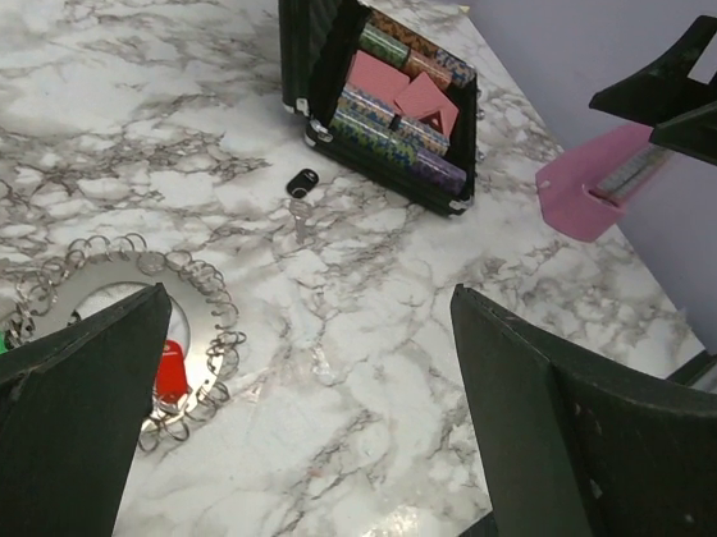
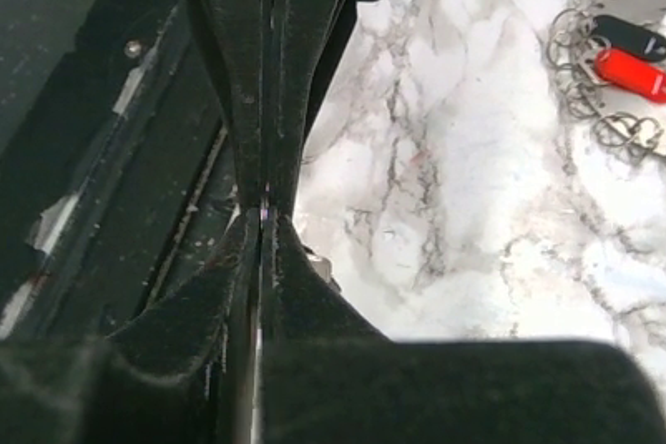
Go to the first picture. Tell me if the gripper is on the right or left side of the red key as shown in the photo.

Right.

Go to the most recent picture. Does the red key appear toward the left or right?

Right.

